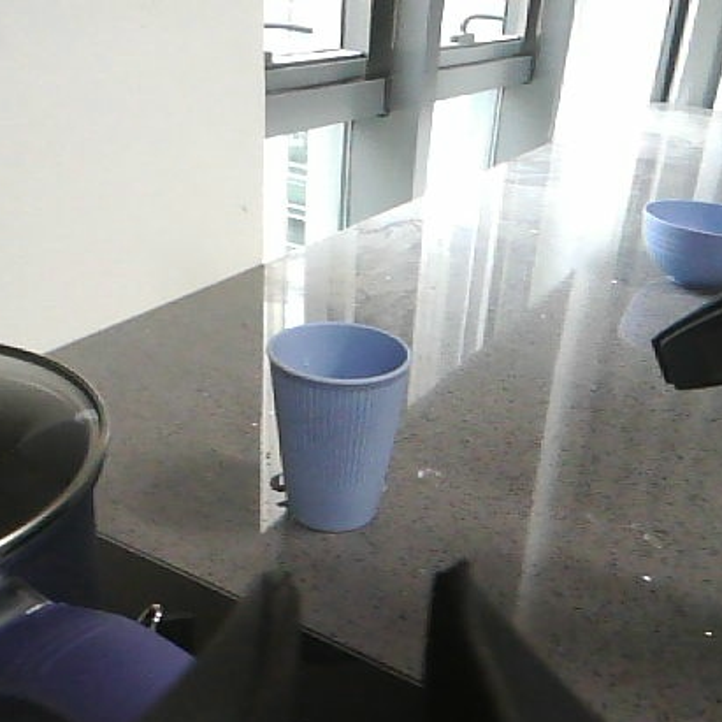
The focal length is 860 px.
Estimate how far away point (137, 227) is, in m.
0.770
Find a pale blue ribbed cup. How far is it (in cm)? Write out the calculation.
Pixel: (339, 452)
Opposite edges: (334, 322), (361, 526)
Size in the image = √((361 - 334)² + (526 - 322)²) = 206 px
Real size ≈ 12.5 cm
Depth = focal length · real size / size in the image = 860 · 12.5 / 206 = 52.2 cm
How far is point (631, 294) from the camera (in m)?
0.958
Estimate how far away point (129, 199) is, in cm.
75.0
